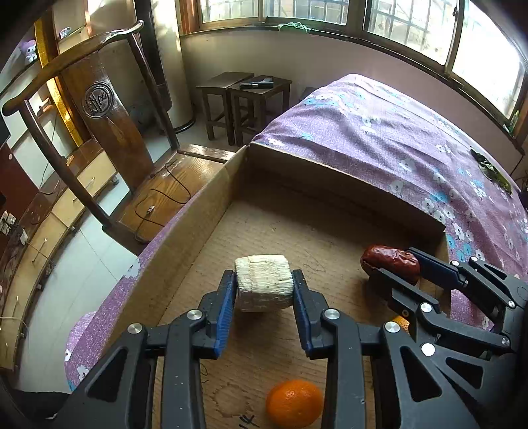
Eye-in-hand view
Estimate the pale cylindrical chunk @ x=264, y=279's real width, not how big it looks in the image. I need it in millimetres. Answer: It measures about 30 mm.
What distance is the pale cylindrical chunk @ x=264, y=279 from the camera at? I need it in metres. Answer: Depth: 0.106 m.
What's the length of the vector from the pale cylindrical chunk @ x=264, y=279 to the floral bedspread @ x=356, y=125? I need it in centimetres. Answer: Close to 28.7 cm.
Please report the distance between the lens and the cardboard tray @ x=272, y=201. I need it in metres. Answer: Roughly 0.178 m.
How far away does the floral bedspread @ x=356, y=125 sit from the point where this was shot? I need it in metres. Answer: 0.271 m or so.
